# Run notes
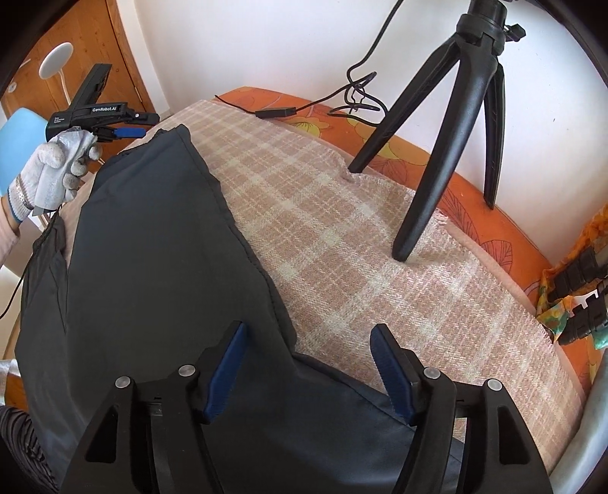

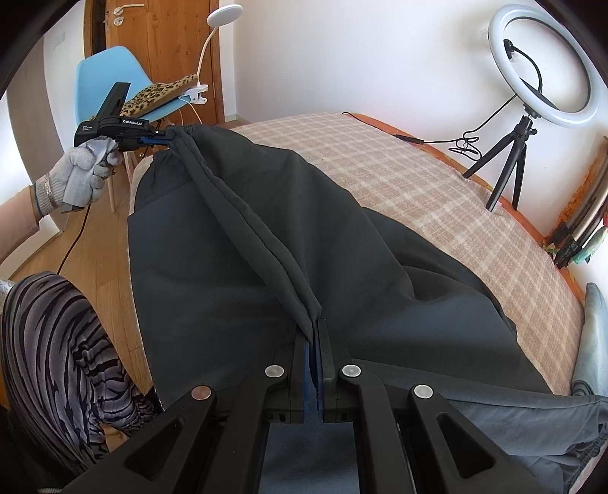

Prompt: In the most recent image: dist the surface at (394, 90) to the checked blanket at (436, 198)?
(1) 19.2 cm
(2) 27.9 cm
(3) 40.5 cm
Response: (3) 40.5 cm

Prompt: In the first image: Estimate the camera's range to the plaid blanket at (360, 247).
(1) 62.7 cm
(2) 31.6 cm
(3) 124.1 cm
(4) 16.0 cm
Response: (4) 16.0 cm

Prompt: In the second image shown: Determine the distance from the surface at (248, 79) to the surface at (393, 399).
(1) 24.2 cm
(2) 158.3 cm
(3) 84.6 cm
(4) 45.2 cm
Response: (2) 158.3 cm

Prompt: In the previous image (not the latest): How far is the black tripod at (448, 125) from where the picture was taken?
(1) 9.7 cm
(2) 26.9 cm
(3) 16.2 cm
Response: (1) 9.7 cm

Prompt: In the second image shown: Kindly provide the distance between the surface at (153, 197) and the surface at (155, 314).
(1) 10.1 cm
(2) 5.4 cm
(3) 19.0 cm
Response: (3) 19.0 cm

